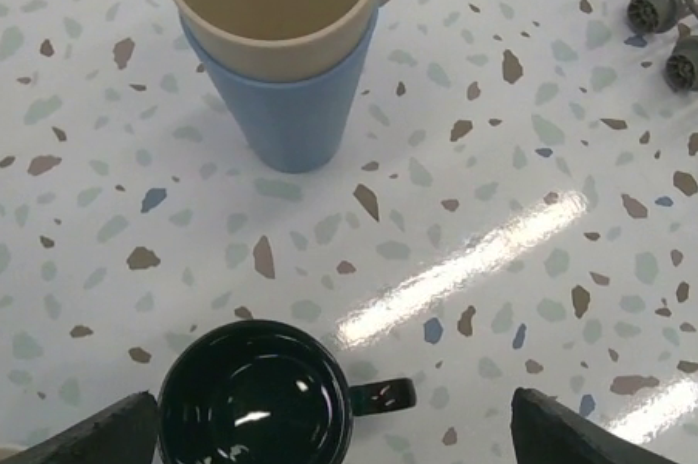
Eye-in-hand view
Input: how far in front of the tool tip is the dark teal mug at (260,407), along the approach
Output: Approx. 10.4 centimeters.
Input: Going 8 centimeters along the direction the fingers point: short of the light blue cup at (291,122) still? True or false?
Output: True.
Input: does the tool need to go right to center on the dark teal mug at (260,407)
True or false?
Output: False.
